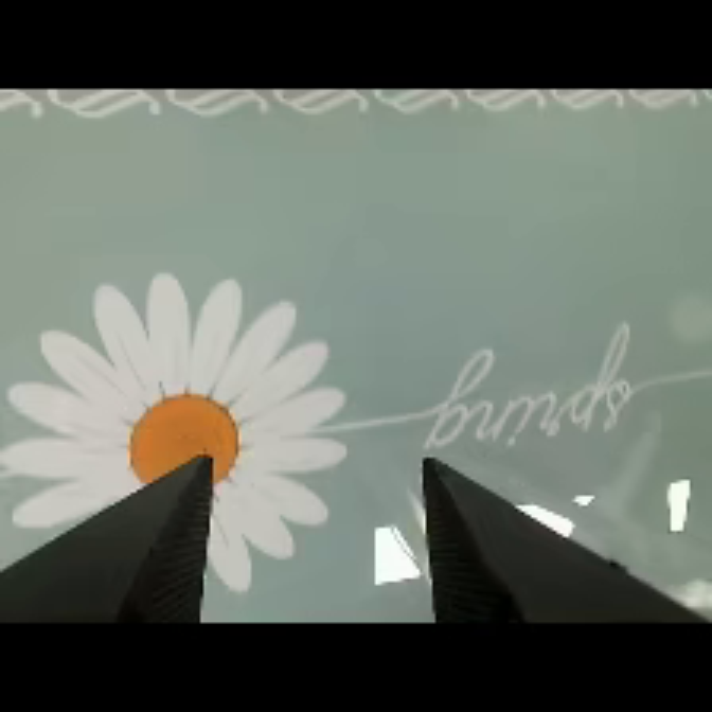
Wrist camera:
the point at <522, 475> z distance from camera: 0.324 m.
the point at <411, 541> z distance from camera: 0.314 m.
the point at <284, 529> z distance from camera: 0.292 m.
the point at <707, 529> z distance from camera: 0.369 m.
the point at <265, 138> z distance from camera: 0.252 m.
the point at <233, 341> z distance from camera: 0.266 m.
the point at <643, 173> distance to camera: 0.305 m.
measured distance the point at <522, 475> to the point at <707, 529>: 0.115 m.
